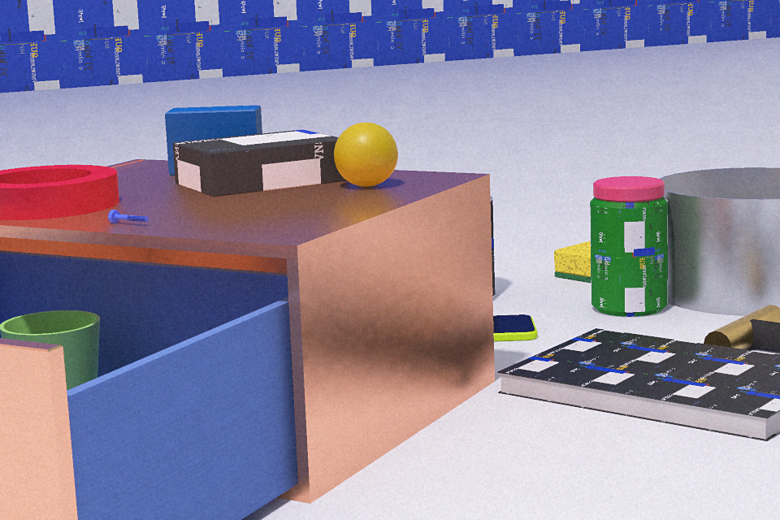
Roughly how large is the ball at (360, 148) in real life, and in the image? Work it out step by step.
Real span ≈ 5.0 cm
Opposite edges: (343, 131), (388, 176)
Span in pixels = √((388 - 343)² + (176 - 131)²) = 64 px
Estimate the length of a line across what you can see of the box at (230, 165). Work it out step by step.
Real span ≈ 13.3 cm
Opposite edges: (175, 171), (333, 155)
Span in pixels = √((333 - 175)² + (171 - 155)²) = 159 px
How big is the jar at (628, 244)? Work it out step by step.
Real span ≈ 13.7 cm
Opposite edges: (628, 176), (628, 316)
Span in pixels = 316 - 176 = 140 px
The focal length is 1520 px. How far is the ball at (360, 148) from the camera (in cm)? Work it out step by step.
Depth = focal length × real span / span in pixels = 1520 × 5.0 / 64 = 118.8 cm
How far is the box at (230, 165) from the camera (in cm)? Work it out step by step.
Depth = focal length × real span / span in pixels = 1520 × 13.3 / 159 = 127.1 cm
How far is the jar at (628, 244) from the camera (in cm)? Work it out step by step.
Depth = focal length × real span / span in pixels = 1520 × 13.7 / 140 = 148.7 cm
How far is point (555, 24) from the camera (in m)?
4.68
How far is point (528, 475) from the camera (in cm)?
106.4
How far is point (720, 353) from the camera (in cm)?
128.0
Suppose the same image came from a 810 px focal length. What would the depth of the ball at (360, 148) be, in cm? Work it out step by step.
Depth = focal length × real span / span in pixels = 810 × 5.0 / 64 = 63.3 cm
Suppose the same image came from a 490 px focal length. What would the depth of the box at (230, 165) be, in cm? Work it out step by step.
Depth = focal length × real span / span in pixels = 490 × 13.3 / 159 = 41.0 cm
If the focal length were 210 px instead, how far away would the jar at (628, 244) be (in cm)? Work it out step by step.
Depth = focal length × real span / span in pixels = 210 × 13.7 / 140 = 20.6 cm
